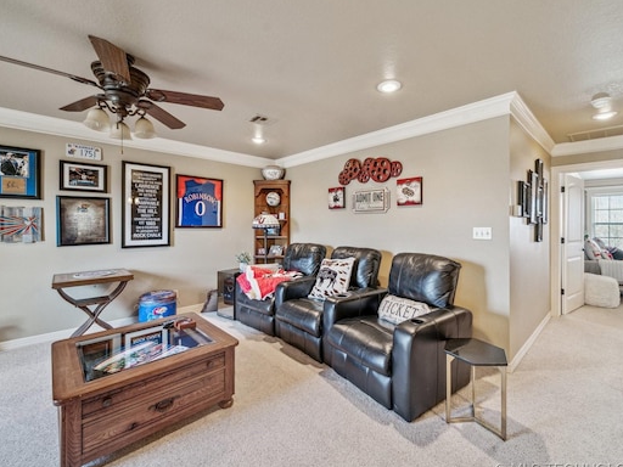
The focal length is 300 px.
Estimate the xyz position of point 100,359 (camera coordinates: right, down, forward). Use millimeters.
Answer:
(-1346, 805, 2053)

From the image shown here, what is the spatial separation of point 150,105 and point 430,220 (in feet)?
8.73

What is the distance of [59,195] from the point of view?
345 centimetres

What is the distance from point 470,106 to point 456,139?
31 cm

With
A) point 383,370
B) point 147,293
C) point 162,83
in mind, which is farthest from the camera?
point 147,293

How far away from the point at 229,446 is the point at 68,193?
10.7 feet

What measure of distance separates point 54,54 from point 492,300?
376cm

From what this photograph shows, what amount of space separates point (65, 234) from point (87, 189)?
55 cm

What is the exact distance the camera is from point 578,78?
2.07 metres

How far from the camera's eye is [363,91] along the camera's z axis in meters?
2.44

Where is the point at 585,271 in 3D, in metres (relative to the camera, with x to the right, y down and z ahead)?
(5.08, 0.69, 5.25)

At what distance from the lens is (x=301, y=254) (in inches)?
159

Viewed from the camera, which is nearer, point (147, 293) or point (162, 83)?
point (162, 83)

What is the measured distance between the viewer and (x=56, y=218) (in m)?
3.45

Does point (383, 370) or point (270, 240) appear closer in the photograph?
point (383, 370)

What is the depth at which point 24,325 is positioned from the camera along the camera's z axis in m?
3.35

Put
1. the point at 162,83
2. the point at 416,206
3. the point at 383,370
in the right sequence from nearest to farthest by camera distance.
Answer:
the point at 383,370, the point at 162,83, the point at 416,206

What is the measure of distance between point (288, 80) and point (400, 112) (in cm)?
119

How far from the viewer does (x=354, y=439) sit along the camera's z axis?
72.2 inches

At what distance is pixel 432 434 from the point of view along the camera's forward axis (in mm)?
1849

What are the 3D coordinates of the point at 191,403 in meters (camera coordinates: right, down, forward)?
(-0.76, 1.08, 2.02)

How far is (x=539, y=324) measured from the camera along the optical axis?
348 centimetres

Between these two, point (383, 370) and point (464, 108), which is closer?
point (383, 370)
